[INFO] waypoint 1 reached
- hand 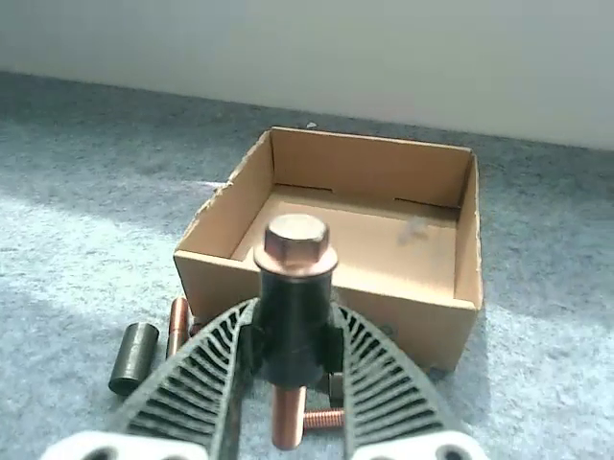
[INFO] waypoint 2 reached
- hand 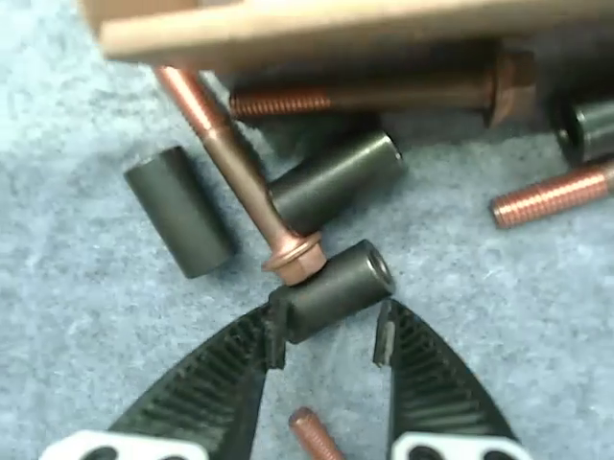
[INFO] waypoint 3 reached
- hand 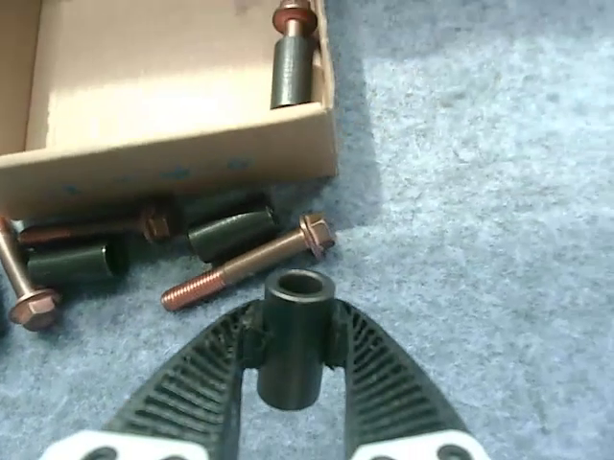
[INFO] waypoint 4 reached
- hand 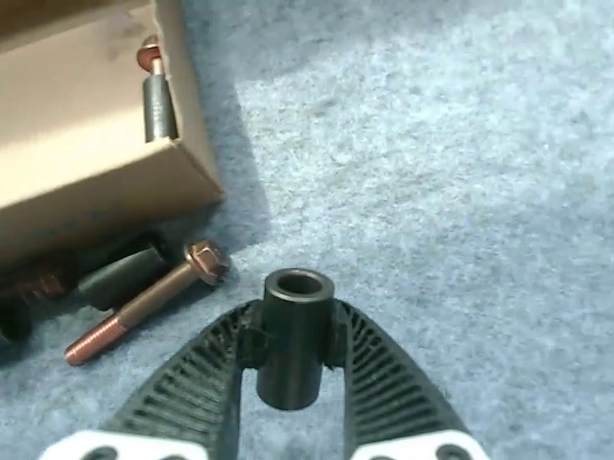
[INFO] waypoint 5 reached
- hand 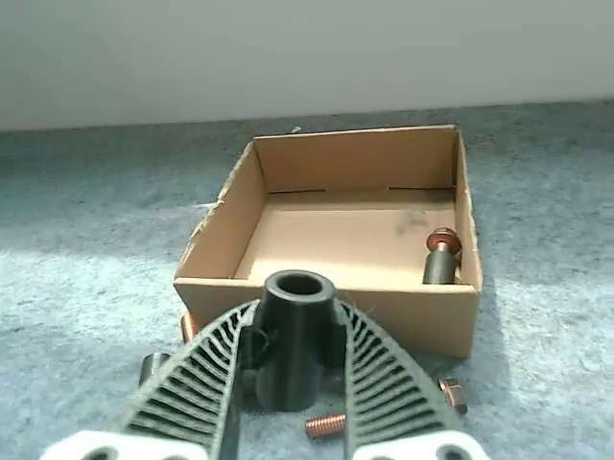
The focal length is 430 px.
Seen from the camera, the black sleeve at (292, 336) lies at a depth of 106 mm.
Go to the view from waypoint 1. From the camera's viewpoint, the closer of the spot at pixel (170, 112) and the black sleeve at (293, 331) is the black sleeve at (293, 331).
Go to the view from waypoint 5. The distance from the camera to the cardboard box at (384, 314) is 211 mm.
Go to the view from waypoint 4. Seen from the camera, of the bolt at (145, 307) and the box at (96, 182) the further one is the bolt.
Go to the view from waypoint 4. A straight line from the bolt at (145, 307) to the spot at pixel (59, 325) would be 45 mm long.
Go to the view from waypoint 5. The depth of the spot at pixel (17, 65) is 523 mm.
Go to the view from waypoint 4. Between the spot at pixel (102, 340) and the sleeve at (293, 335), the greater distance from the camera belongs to the spot at pixel (102, 340).
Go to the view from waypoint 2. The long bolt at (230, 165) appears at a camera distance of 116 mm.
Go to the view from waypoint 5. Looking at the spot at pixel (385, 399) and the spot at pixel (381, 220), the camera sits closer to the spot at pixel (385, 399).
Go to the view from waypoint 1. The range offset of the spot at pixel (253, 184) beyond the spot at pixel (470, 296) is 100 mm.
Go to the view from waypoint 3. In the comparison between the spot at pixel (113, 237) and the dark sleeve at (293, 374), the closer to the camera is the dark sleeve at (293, 374).
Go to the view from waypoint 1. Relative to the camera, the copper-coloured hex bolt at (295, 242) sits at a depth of 101 mm.
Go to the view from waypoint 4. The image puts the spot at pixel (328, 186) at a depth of 187 mm.
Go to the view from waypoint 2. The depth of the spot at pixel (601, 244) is 122 mm.
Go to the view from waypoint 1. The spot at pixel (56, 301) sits 269 mm from the camera.
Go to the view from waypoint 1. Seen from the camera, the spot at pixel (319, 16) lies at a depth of 411 mm.
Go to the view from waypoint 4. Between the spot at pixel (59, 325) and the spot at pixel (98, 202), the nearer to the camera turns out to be the spot at pixel (98, 202).
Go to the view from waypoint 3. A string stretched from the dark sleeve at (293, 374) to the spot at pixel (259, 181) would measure 97 mm.
